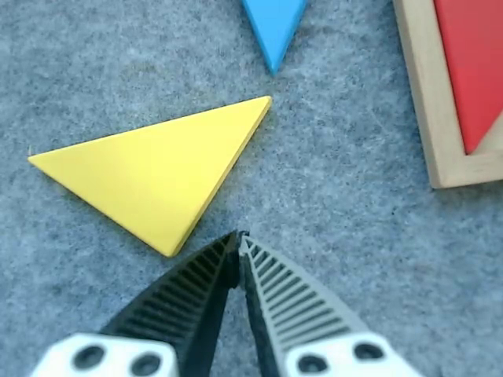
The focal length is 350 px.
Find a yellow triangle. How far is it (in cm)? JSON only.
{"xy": [156, 173], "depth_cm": 12.4}
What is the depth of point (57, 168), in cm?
12.9
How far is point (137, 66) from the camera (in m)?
0.137
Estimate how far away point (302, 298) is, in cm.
8.9
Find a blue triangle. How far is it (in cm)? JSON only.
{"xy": [273, 23], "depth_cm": 12.3}
